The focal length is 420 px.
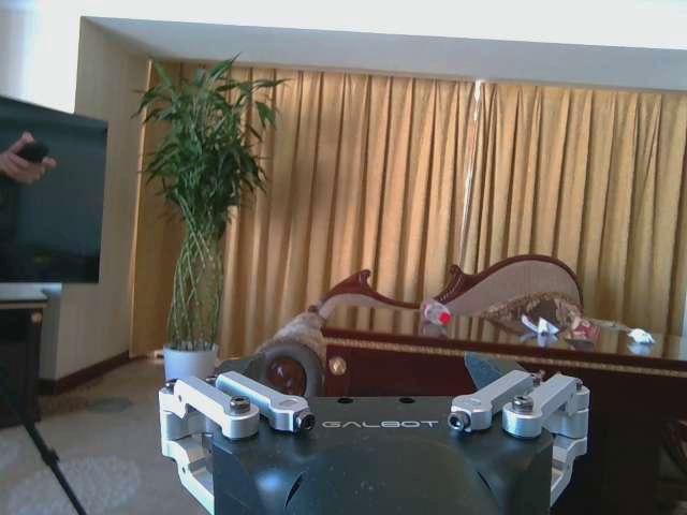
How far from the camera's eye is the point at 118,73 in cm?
293.5

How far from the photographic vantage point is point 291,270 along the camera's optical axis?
3274mm

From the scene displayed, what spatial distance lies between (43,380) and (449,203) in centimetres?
292.2

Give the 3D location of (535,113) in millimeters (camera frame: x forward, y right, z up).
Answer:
(3181, 1435, 1130)

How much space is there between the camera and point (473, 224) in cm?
318.4

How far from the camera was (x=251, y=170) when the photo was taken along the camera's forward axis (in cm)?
259.2

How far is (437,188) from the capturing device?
10.449 feet

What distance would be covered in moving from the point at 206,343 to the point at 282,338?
1035 mm

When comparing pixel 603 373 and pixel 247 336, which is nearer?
pixel 603 373

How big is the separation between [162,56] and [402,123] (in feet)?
5.936

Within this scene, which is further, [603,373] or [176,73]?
[176,73]

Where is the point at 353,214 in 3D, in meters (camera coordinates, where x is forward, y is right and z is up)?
(3.239, 0.064, 0.371)

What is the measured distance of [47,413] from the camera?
90.85 inches

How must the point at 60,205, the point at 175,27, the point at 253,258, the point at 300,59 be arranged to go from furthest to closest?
the point at 253,258
the point at 300,59
the point at 175,27
the point at 60,205

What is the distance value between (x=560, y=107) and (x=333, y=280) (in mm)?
2160

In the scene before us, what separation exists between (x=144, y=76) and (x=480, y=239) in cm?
285.7

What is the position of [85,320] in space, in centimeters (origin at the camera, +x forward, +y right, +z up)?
(278.5, -172.3, -38.3)

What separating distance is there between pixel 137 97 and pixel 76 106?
2.196 feet

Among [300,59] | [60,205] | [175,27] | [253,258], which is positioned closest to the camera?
[60,205]

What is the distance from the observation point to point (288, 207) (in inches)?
128.15

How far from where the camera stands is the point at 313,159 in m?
3.236

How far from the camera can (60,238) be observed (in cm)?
226.7
